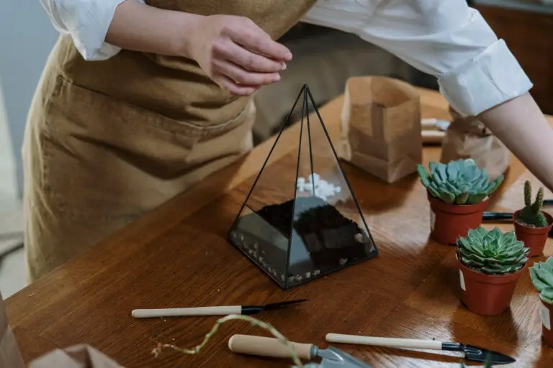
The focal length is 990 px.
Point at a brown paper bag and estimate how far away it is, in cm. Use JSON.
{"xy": [381, 126], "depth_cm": 137.1}
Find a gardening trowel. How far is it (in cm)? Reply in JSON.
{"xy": [425, 343], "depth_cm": 104.4}
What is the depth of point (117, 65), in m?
1.271
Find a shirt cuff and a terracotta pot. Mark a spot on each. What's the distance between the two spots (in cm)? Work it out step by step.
Shirt cuff: at (484, 81), depth ≈ 122.4 cm
Terracotta pot: at (487, 290), depth ≈ 108.3 cm
Gap in the image plane ≈ 24.6 cm
Depth gap = 122.4 - 108.3 = 14.1 cm
Distance = sqrt(gap in the image plane^2 + depth gap^2) = sqrt(24.6^2 + 14.1^2) = 28.4 cm
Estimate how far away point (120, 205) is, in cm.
136.9
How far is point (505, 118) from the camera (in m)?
1.228
